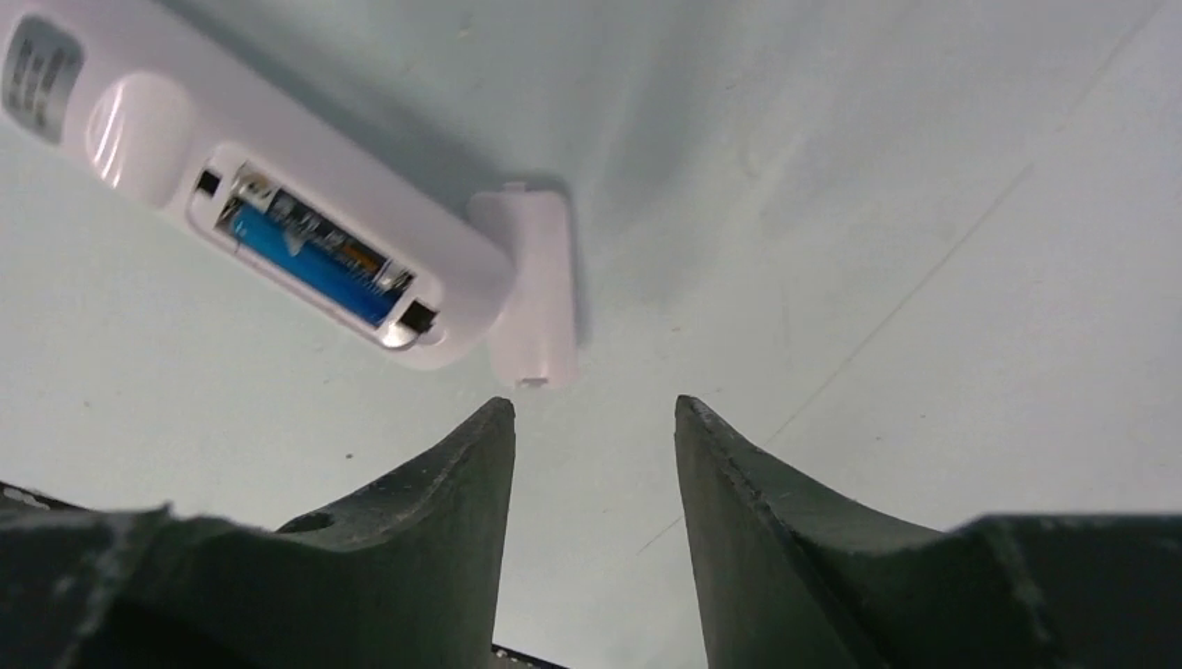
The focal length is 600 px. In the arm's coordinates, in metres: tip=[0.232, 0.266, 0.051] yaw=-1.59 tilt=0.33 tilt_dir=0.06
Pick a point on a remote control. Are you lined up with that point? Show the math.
Remote control: at (280, 165)
Where the gripper would land: (597, 325)
Offset right in the image ≈ -0.072 m
Offset up in the image ≈ 0.055 m
Image right, in the arm's axes = (cos(yaw), sin(yaw)) = (cos(-1.59), sin(-1.59)) = (-0.019, -1.000)
Image up, in the arm's axes = (-sin(yaw), cos(yaw)) = (1.000, -0.019)
Move = offset right × image right + offset up × image up = -0.072 × (-0.019, -1.000) + 0.055 × (1.000, -0.019) = (0.056, 0.071) m
New position = tip + move = (0.232, 0.266) + (0.056, 0.071) = (0.288, 0.337) m
Length of the move = √(0.056² + 0.071²) = 0.090 m
Lined up (within 0.02 m)? 0.090 ≥ 0.02, so no
